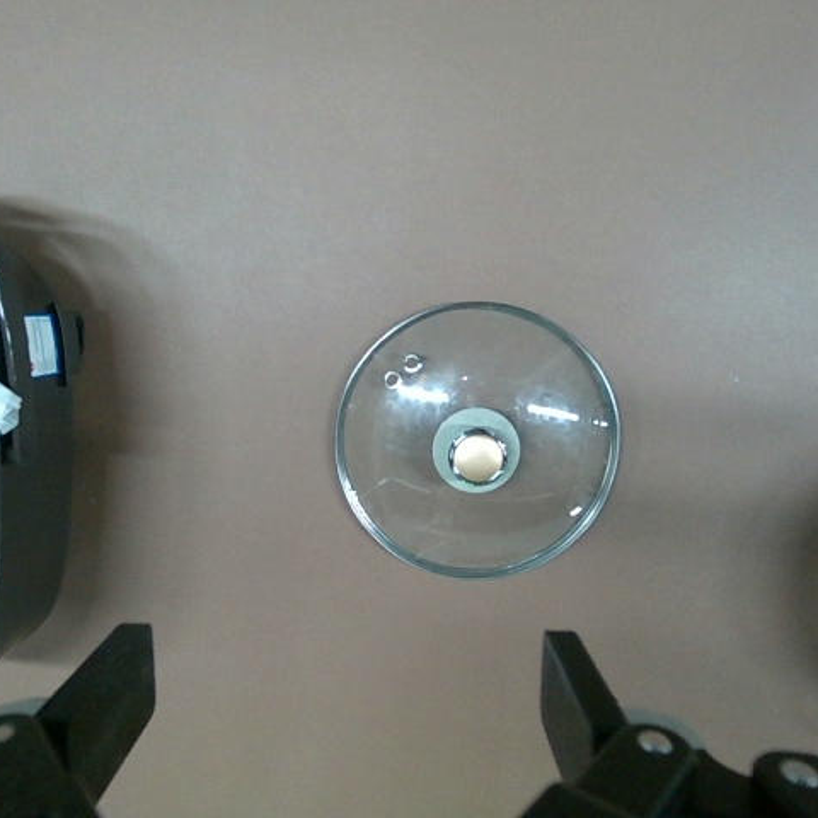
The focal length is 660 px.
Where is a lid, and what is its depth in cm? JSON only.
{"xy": [478, 426], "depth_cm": 52.7}
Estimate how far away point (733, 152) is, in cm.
52.5
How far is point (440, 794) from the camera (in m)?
0.627
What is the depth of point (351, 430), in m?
0.575
